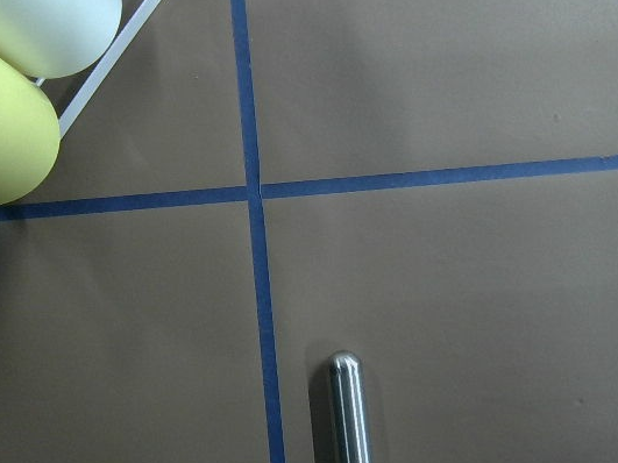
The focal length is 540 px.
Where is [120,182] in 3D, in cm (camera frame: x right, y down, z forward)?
(-12.4, -3.2, 36.2)

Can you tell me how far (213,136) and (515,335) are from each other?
24.0cm

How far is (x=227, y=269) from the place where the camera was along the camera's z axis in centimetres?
35.9

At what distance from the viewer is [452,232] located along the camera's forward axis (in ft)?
1.172

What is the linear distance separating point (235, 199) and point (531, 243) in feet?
0.652

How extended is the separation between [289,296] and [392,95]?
14.9cm

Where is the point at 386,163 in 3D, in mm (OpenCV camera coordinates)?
(52, -45, 359)

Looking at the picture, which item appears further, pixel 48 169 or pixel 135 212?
pixel 135 212

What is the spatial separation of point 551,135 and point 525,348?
0.143 m

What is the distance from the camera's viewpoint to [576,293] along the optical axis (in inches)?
13.96

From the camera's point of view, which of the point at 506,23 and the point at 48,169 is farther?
the point at 506,23

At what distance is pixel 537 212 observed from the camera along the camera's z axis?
0.357m

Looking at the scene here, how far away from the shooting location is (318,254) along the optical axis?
1.176 ft

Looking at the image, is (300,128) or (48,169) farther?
(300,128)

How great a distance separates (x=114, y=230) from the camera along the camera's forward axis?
0.361 m

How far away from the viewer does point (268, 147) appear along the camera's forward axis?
0.361 m

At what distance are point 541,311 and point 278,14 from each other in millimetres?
263

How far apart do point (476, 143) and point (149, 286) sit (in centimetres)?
23.6

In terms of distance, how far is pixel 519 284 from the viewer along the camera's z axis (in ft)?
1.166

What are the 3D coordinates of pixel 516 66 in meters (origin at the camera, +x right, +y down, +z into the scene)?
(0.138, -0.110, 0.359)

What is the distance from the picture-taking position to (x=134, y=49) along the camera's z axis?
14.32 inches
